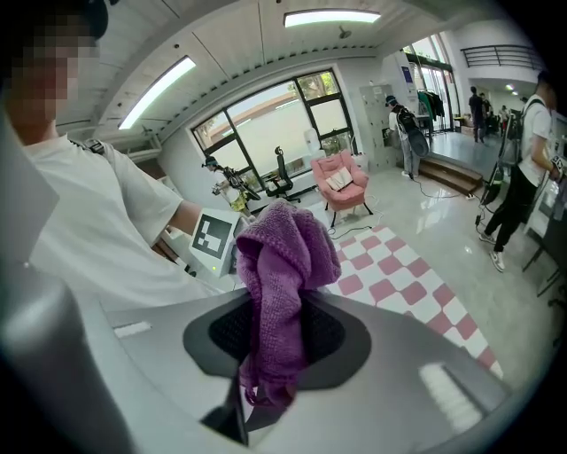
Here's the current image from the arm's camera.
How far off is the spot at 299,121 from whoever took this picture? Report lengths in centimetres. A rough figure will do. About 282 centimetres.
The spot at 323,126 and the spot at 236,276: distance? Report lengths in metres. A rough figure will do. Somewhere around 3.88 metres.
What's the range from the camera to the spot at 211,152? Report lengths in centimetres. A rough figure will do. I'd estimate 305 centimetres.
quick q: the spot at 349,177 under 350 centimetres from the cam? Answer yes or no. yes
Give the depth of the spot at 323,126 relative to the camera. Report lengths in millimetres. The spot at 323,126 sits about 2884 millimetres away.
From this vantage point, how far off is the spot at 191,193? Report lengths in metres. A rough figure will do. Looks like 3.21 metres.
